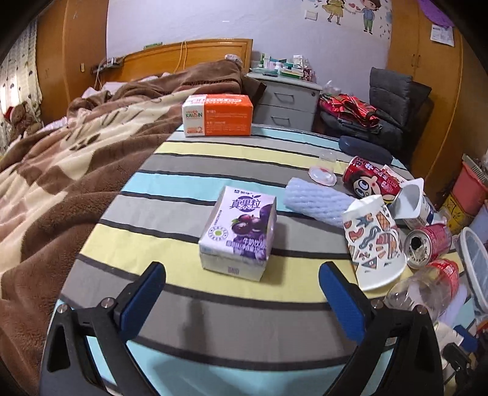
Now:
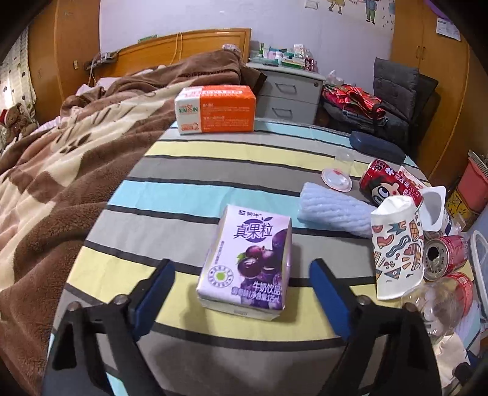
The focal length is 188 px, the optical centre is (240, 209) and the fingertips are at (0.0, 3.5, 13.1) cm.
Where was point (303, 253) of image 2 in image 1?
[288, 231]
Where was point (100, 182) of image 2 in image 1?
[111, 175]
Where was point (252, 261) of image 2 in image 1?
[243, 224]
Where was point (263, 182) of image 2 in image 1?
[256, 175]
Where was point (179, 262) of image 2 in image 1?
[184, 234]
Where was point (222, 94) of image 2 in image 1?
[224, 102]
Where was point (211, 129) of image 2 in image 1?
[213, 133]
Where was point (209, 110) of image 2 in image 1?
[212, 115]
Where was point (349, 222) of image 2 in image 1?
[327, 214]
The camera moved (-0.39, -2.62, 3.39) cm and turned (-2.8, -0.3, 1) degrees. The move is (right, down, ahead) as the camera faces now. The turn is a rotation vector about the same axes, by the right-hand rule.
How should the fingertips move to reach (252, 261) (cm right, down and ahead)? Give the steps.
Match in image 1: (243, 224)
Lens distortion: small
With the camera's turn undone = (243, 224) rotated by (2.8, 0.3, -1) degrees = (244, 215)
Parallax in y = 215 - 261 = -46 px
Pixels from centre = 215 - 209 = 6 px
Depth = (focal length * move down - pixels from centre * move ahead) / parallax = (188 * (-2.62) - 6 * 3.39) / (-46) = (-492.56 - 20.34) / (-46) = -512.9 / (-46) = 11.2 cm
Right of the camera = (x - centre x) * depth / focal length = (252 - 240) * 11.2 / 188 = 0.7 cm
Down from the camera = (y - centre y) * depth / focal length = (261 - 209) * 11.2 / 188 = 3.1 cm
From the fingertips = (right, down, depth) - fingertips = (0.7, 3.1, 11.2) - (0.0, 3.5, 13.1) = (0.7, -0.4, -1.9) cm
Between the fingers? yes
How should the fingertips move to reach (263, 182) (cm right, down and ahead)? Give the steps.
Match in image 1: (256, 175)
Lens distortion: small
With the camera's turn undone = (256, 175) rotated by (2.8, 0.3, -1) degrees = (256, 165)
Parallax in y = 165 - 182 = -17 px
Pixels from centre = 165 - 209 = -44 px
Depth = (focal length * move down - pixels from centre * move ahead) / parallax = (188 * (-2.62) - (-44) * 3.39) / (-17) = (-492.56 - (-149.16)) / (-17) = -343.4 / (-17) = 20.2 cm
Right of the camera = (x - centre x) * depth / focal length = (263 - 240) * 20.2 / 188 = 2.5 cm
Down from the camera = (y - centre y) * depth / focal length = (182 - 209) * 20.2 / 188 = -2.9 cm
From the fingertips = (right, down, depth) - fingertips = (2.5, -2.9, 20.2) - (0.0, 3.5, 13.1) = (2.5, -6.4, 7.1) cm
Between the fingers? no
